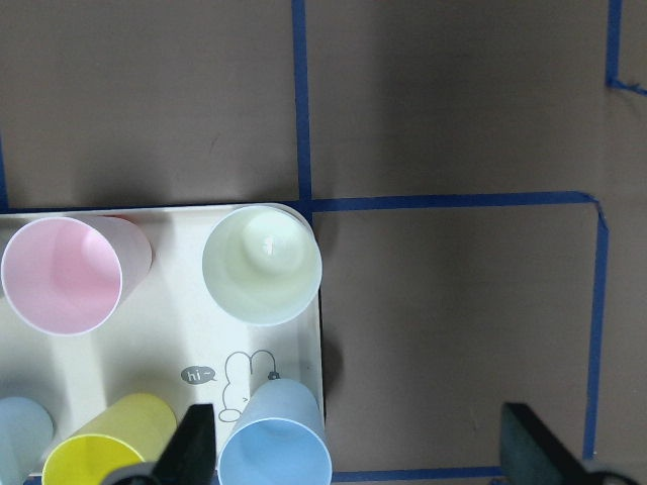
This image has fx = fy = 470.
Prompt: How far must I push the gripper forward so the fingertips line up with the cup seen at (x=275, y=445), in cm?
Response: 21.3 centimetres

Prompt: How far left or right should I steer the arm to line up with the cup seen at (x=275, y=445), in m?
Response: 0.056 metres to the left

